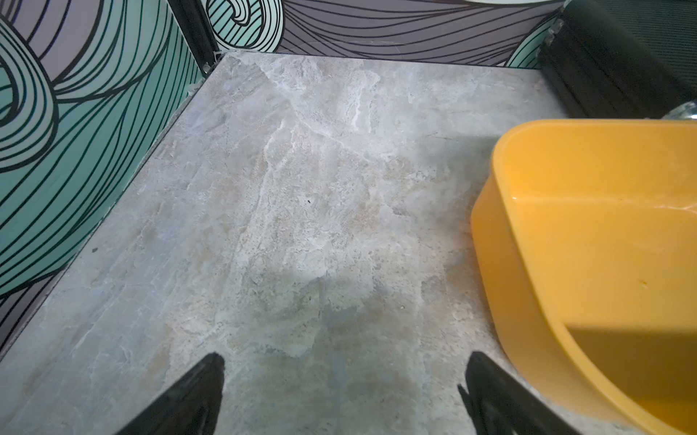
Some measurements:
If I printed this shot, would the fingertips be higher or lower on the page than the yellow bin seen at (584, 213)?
lower

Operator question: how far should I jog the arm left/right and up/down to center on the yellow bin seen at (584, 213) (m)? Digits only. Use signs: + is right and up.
[0.192, 0.005]

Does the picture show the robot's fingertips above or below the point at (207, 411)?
above

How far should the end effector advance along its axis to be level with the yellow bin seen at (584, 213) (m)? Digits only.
0.114

